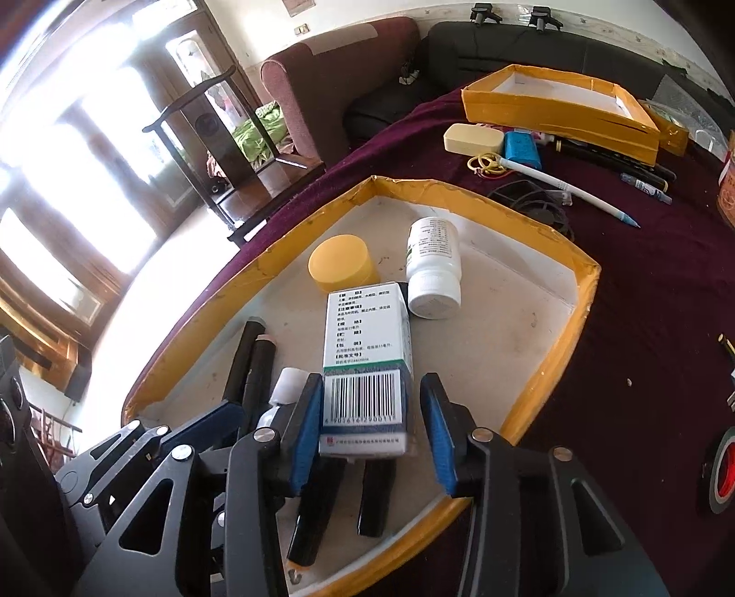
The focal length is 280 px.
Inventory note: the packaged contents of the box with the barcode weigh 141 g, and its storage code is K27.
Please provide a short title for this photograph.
Robotic gripper above a tray of small items
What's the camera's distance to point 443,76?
1018 mm
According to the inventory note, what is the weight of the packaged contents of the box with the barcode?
141 g
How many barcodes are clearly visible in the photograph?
One
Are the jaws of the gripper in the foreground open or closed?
Open
